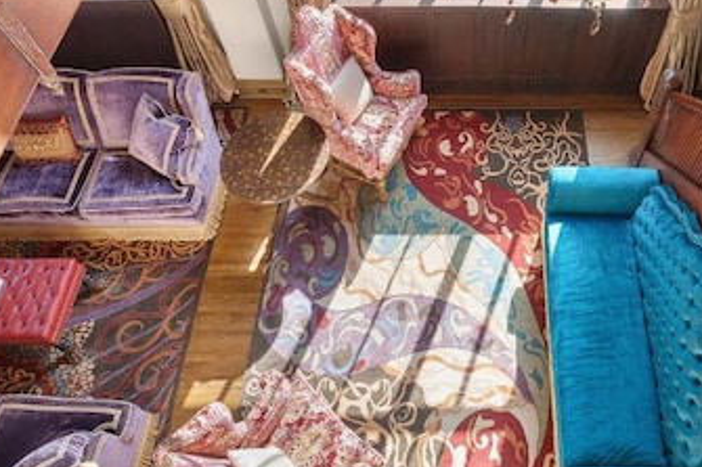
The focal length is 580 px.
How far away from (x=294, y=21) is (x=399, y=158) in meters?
1.09

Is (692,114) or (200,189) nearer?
(692,114)

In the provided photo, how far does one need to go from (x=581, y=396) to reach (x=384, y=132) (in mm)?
2016

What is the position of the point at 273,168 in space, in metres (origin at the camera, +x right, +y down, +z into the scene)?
(-0.41, -0.38, 3.52)

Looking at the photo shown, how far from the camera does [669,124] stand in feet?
9.33

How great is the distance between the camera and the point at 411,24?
3.79 m

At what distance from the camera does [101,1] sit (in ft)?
13.2

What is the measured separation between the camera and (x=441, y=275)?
11.4 ft

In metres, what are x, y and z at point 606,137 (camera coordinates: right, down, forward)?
(1.84, -0.70, 3.84)

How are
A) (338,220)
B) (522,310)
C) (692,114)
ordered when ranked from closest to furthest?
(692,114)
(522,310)
(338,220)

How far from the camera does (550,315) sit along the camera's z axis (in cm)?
282

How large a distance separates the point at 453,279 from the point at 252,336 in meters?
1.18

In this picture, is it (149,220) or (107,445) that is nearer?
(107,445)

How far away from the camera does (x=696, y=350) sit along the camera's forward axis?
2155 mm

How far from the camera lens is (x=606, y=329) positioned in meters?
2.65

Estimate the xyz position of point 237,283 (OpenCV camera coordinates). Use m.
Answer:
(-0.62, 0.29, 3.65)

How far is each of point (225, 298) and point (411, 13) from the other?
2.12 metres

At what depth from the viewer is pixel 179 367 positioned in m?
3.42

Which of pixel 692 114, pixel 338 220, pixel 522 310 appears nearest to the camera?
pixel 692 114

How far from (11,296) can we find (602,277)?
3.06 m

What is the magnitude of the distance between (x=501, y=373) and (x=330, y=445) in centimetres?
99

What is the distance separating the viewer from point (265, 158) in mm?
3584

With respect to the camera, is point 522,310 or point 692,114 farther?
point 522,310
